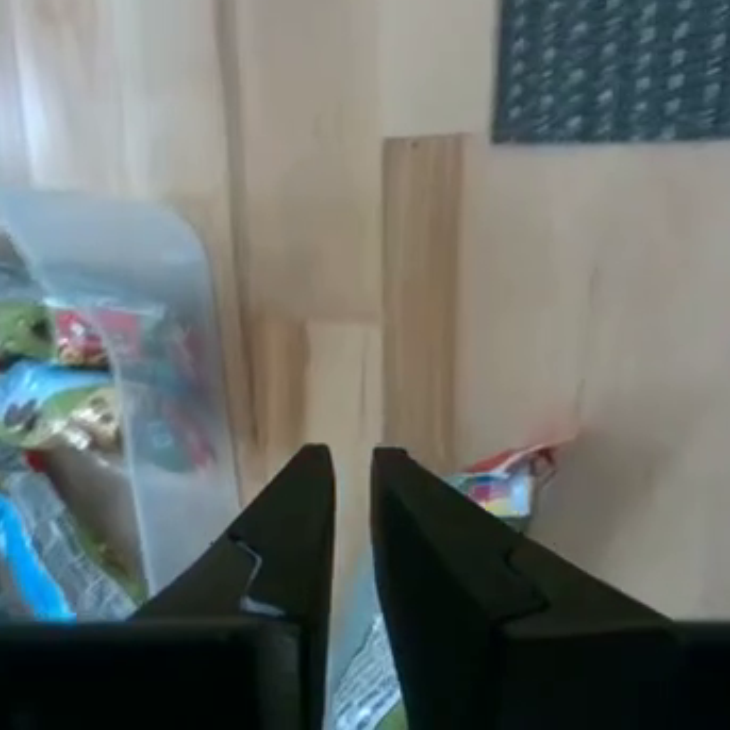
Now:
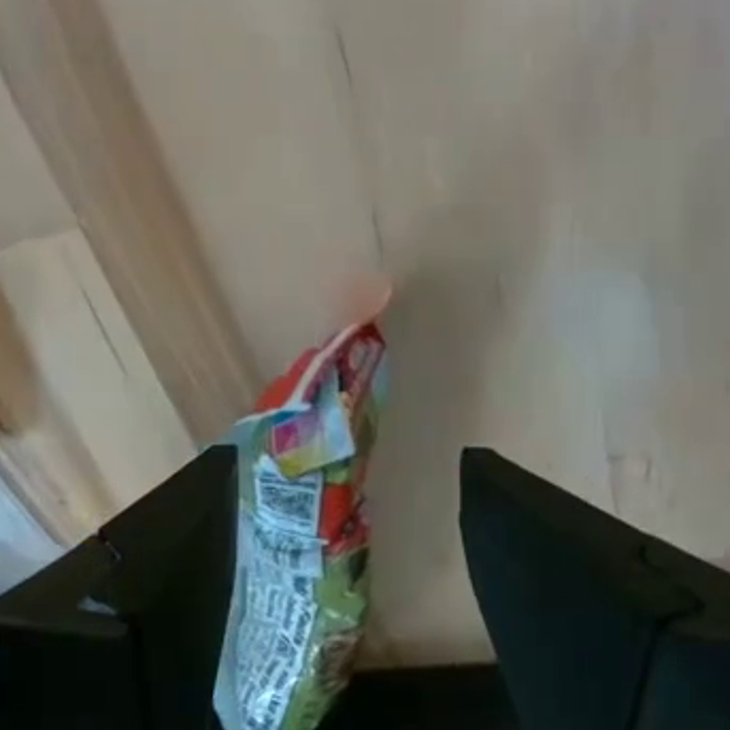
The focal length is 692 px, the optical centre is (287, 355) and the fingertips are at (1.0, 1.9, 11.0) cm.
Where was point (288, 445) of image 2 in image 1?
[484, 498]
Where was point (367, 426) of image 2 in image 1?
[533, 508]
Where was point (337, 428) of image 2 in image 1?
[519, 498]
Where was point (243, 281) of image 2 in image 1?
[473, 394]
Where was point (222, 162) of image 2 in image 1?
[494, 317]
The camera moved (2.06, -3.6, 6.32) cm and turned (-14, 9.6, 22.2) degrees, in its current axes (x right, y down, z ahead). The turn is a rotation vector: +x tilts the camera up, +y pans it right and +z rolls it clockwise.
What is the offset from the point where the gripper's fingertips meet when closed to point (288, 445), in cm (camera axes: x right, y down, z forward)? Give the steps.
Match in image 1: (484, 498)
Lens distortion: small
Without the rotation = (484, 498) rotated by (14, -9.6, -22.2) degrees = (370, 269)
Parallax in y = 269 − 445 = -176 px
Pixels from centre = 269 − 355 = -86 px
Depth = (focal length × move down − pixels from centre × move ahead) ÷ parallax = (692 × (-3.6) − (-86) × 6.32) ÷ (-176) = (-2491.2 − (-543.52)) ÷ (-176) = -1947.68 ÷ (-176) = 11.1 cm
Right of the camera = (x − centre x) × depth ÷ focal length = (288 − 287) × 11.1 ÷ 692 = 0.0 cm
Down from the camera = (y − centre y) × depth ÷ focal length = (445 − 355) × 11.1 ÷ 692 = 1.4 cm
Offset = (right, down, depth) − fingertips = (0.0, 1.4, 11.1) − (1.0, 1.9, 11.0) = (-1.0, -0.5, 0.1) cm
Between the fingers? yes
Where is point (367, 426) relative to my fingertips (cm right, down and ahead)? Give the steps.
Match in image 1: (533, 508)
Lens distortion: small
Without the rotation = (533, 508) rotated by (14, -9.6, -22.2) degrees = (415, 261)
Parallax in y = 261 − 426 = -165 px
Pixels from centre = 261 − 355 = -94 px
Depth = (focal length × move down − pixels from centre × move ahead) ÷ parallax = (692 × (-3.6) − (-94) × 6.32) ÷ (-165) = (-2491.2 − (-594.08)) ÷ (-165) = -1897.12 ÷ (-165) = 11.5 cm
Right of the camera = (x − centre x) × depth ÷ focal length = (367 − 287) × 11.5 ÷ 692 = 1.3 cm
Down from the camera = (y − centre y) × depth ÷ focal length = (426 − 355) × 11.5 ÷ 692 = 1.2 cm
Offset = (right, down, depth) − fingertips = (1.3, 1.2, 11.5) − (1.0, 1.9, 11.0) = (0.3, -0.7, 0.5) cm
Between the fingers? maybe
